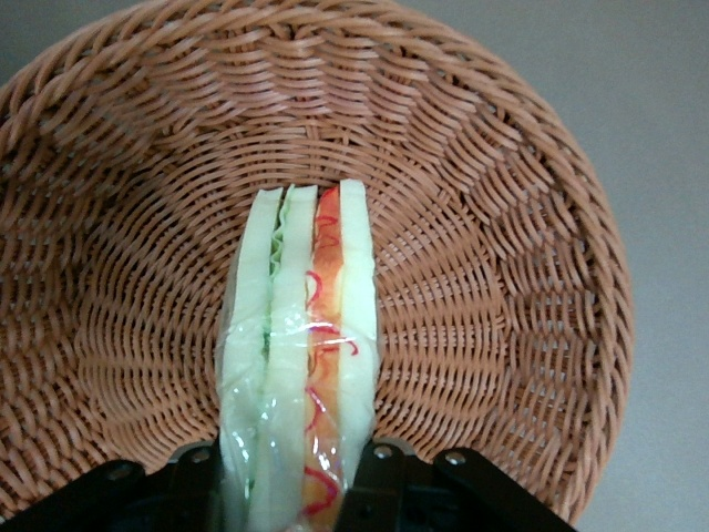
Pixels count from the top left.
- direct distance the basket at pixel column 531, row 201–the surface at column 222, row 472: 158mm
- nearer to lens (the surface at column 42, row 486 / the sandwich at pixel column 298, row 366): the sandwich at pixel column 298, row 366
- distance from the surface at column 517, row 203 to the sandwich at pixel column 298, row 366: 127mm
